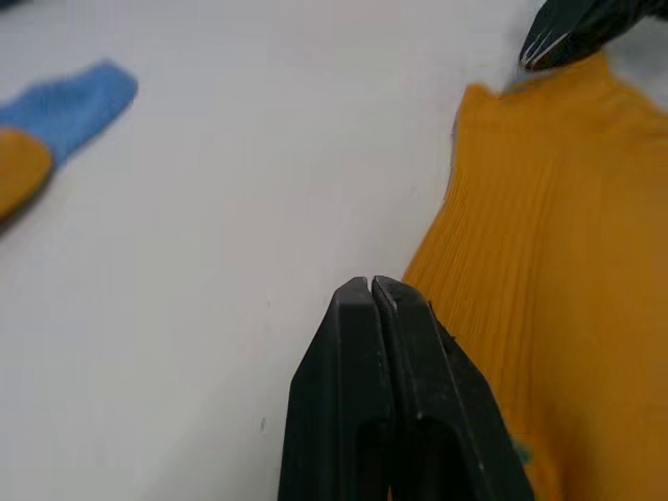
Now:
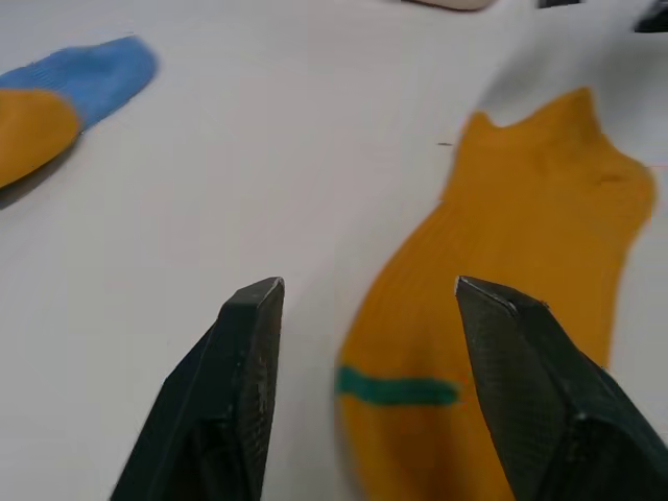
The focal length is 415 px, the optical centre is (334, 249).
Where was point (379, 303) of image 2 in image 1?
hidden
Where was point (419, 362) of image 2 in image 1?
hidden
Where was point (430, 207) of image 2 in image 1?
[434, 196]
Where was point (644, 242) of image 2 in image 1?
out of view
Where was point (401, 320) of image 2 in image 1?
hidden
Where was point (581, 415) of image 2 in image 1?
on the gripper
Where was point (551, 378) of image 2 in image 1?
on the gripper
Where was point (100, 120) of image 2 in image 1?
[76, 153]
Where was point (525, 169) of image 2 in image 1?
[538, 139]
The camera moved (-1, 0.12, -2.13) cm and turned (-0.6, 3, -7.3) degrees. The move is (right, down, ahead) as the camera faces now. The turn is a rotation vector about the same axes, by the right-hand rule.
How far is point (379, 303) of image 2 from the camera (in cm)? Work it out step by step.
In image 1: hidden, so can't triangulate
Depth by eye: about 14.6 cm
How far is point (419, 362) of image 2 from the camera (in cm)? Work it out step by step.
In image 1: hidden, so can't triangulate
Depth by eye: about 13.1 cm
